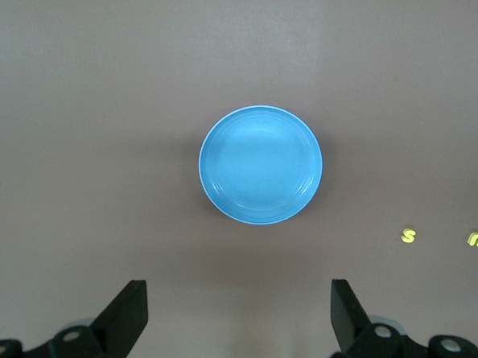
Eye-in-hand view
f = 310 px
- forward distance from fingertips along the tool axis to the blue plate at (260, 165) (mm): 357
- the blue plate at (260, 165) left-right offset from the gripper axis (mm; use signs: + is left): -10
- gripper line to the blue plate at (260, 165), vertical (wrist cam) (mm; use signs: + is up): 36
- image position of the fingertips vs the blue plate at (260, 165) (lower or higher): lower
